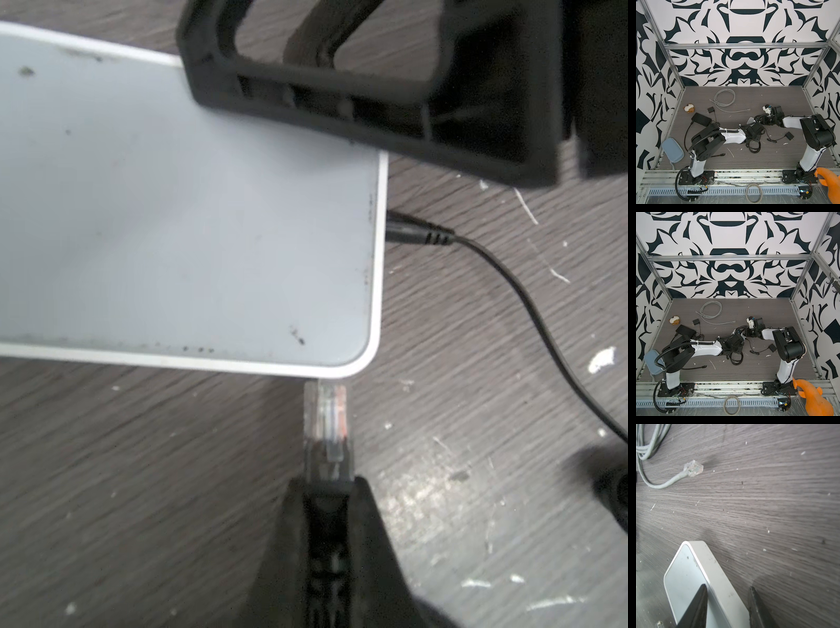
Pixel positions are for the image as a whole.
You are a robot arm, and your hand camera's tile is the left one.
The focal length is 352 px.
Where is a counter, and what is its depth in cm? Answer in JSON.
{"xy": [27, 490], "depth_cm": 8.8}
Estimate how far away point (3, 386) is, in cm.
9.1
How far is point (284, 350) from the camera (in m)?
0.086
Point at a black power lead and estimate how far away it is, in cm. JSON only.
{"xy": [524, 296], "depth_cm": 11.8}
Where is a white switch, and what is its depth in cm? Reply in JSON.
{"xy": [135, 218], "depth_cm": 8.5}
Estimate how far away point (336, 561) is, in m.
0.077
